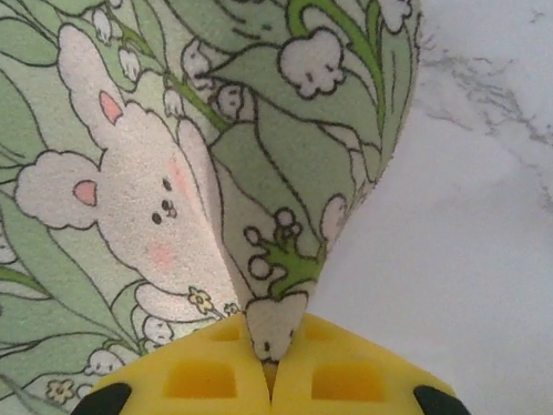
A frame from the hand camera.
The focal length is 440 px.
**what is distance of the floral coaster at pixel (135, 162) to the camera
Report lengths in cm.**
10.8 cm

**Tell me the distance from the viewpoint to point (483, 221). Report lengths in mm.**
132 mm

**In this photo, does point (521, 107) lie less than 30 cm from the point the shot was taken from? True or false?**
true

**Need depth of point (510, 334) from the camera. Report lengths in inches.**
5.5 in

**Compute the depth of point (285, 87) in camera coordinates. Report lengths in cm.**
6.1 cm

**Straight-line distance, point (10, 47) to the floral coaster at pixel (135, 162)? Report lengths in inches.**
1.6 in

